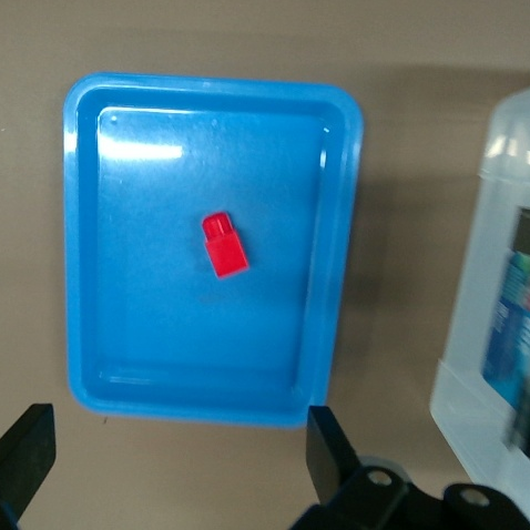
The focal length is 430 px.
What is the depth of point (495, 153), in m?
0.39
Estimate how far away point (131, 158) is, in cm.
40.8
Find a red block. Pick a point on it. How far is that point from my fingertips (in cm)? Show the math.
Where the fingertips would meet: at (180, 431), depth ≈ 16.4 cm
Red block: at (224, 242), depth ≈ 39.2 cm
Forward = object depth − fingertip depth = 39.2 − 16.4 = 22.8 cm
Right of the fingertips ≈ 2.6 cm
Down from the fingertips ≈ -8.6 cm
Total distance = √(forward² + right² + down²) = √(22.8² + 2.6² + (-8.6)²) = 24.5 cm
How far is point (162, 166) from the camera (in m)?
0.41
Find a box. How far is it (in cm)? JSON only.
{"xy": [470, 364], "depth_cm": 39.3}
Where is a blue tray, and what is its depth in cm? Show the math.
Position in the image: (82, 220)
Edge pixels: (196, 419), (215, 78)
Size in pixels = √((215 − 196)² + (419 − 78)²) = 342 px
Physical size ≈ 32.8 cm
Depth = focal length × physical size ÷ size in pixels = 430 × 32.8 ÷ 342 = 41.2 cm
